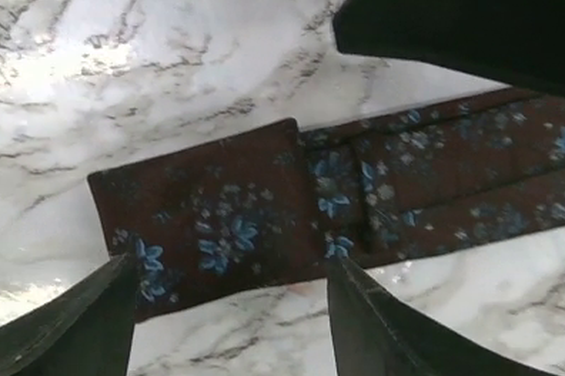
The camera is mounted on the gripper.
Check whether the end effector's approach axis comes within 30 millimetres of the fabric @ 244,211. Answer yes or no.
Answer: yes
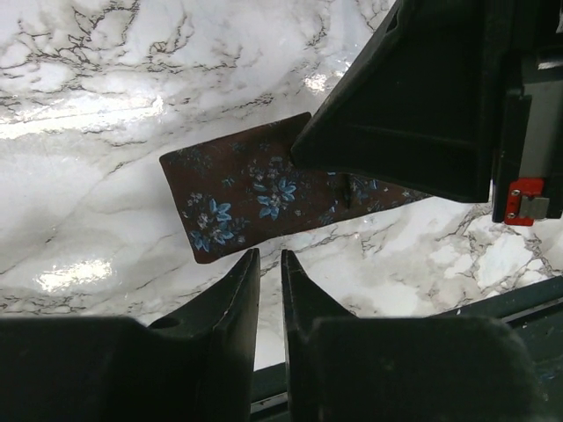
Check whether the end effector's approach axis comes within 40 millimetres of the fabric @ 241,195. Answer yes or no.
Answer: yes
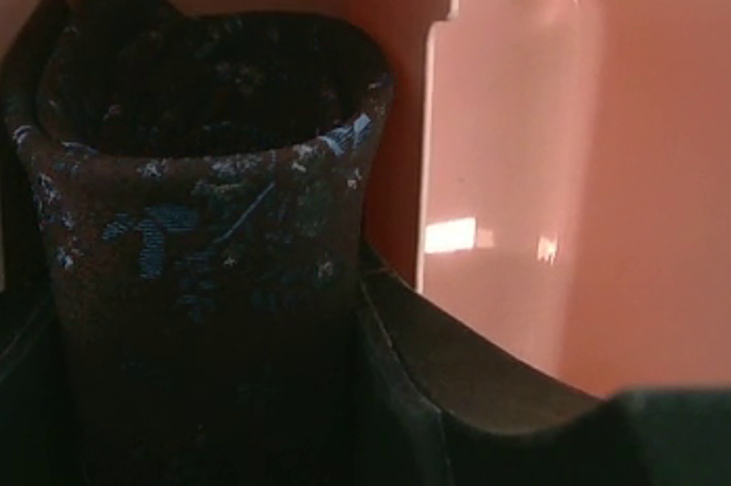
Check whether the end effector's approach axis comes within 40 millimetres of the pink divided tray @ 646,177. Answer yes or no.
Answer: no
